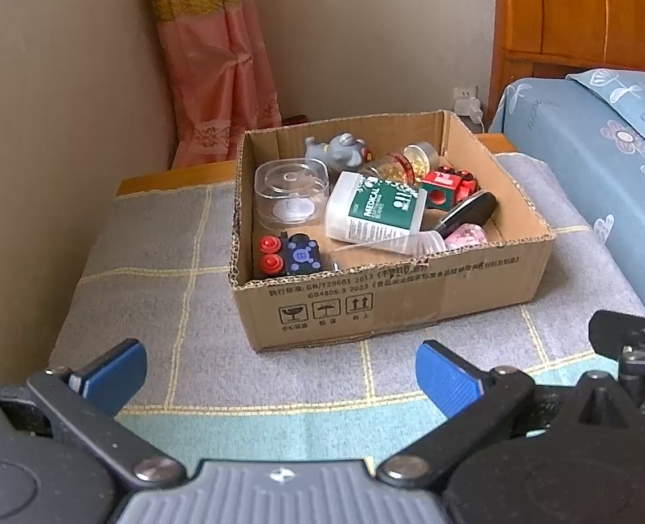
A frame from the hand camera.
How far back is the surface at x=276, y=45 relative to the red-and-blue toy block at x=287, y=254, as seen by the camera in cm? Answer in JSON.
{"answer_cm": 76.4}
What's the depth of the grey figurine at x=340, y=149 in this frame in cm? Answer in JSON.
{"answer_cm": 42.2}
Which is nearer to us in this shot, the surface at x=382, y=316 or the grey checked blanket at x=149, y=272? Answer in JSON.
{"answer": "surface at x=382, y=316"}
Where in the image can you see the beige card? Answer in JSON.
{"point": null}
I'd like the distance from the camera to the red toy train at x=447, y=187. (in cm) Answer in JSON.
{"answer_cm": 39.6}
